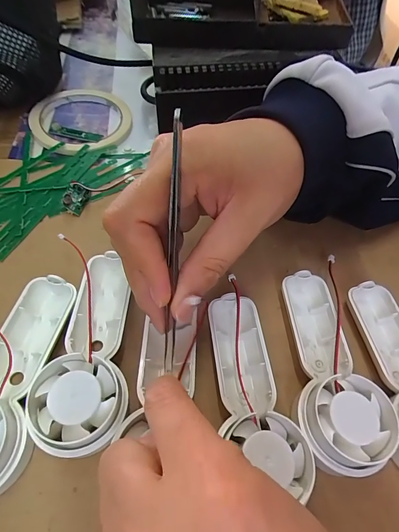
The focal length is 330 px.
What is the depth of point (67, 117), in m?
0.309
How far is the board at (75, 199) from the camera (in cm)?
24.6
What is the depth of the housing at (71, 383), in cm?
18.2
